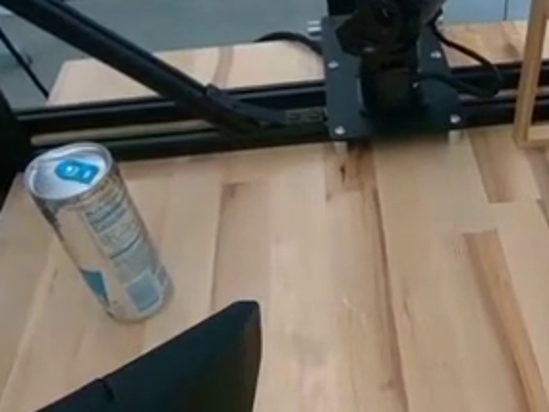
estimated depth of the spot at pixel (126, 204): 42.7 centimetres
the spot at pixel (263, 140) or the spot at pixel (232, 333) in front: The spot at pixel (232, 333)
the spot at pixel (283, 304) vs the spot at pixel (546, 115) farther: The spot at pixel (546, 115)
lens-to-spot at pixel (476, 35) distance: 67.6 centimetres
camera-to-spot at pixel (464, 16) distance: 220.6 centimetres
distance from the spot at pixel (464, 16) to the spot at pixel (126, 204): 206.5 centimetres
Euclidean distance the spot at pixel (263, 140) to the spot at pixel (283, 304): 18.3 centimetres
